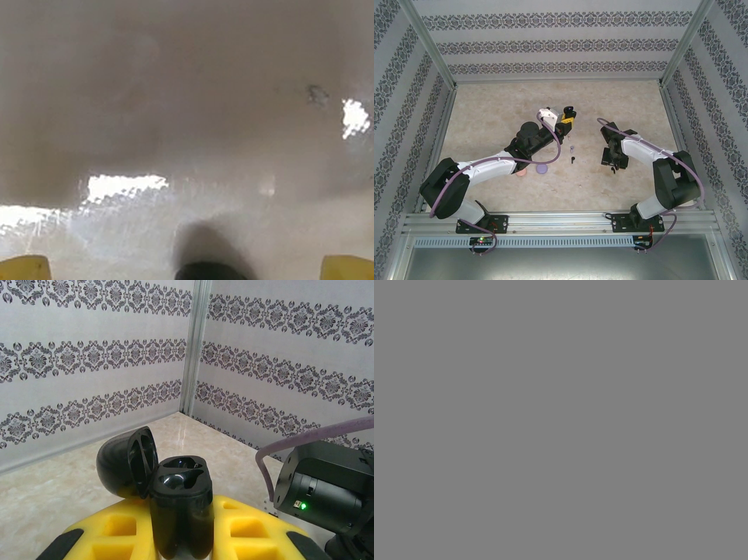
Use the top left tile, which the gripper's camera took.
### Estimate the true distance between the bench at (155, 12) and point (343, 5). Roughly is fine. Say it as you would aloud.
Thirty-two millimetres

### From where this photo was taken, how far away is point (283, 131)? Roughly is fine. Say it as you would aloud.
One hundred three millimetres

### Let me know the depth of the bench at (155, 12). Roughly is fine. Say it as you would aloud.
Ninety-two millimetres

